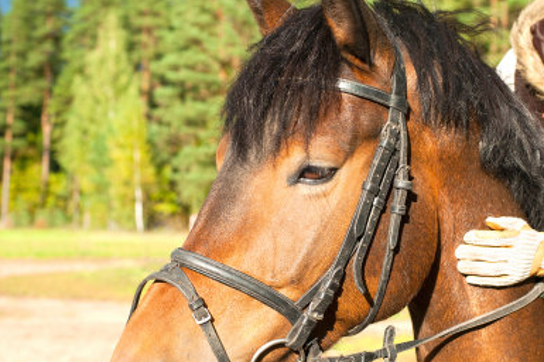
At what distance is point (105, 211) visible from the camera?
48197 millimetres

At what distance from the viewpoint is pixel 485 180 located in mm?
1936

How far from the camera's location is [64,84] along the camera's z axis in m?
58.0

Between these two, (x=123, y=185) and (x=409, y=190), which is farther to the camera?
(x=123, y=185)

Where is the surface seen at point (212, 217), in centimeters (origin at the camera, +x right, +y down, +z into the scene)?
(-16, 10, 176)

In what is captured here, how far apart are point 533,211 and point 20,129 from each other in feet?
197

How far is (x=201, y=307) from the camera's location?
1.66 m

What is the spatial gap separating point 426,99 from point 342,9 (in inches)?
14.2

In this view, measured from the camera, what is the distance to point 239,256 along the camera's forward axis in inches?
67.1

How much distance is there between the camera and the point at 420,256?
71.1 inches

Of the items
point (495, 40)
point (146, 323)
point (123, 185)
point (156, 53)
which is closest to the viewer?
point (146, 323)

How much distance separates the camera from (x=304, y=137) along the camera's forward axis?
172 cm

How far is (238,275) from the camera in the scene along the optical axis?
65.9 inches

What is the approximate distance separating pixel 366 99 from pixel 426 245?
1.47 feet

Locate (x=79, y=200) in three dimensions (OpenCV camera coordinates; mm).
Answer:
(-15467, 1562, 53745)

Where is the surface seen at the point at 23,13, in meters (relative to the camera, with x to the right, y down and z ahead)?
(-21.32, -14.41, 57.97)

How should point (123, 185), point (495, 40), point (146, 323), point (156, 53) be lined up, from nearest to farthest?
point (146, 323) < point (495, 40) < point (123, 185) < point (156, 53)

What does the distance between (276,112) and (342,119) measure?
0.60 ft

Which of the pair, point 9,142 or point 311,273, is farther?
point 9,142

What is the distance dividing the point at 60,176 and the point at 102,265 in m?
36.0

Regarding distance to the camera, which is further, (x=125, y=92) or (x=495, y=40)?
(x=125, y=92)

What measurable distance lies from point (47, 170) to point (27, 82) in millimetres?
7845

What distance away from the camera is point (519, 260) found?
1.79m
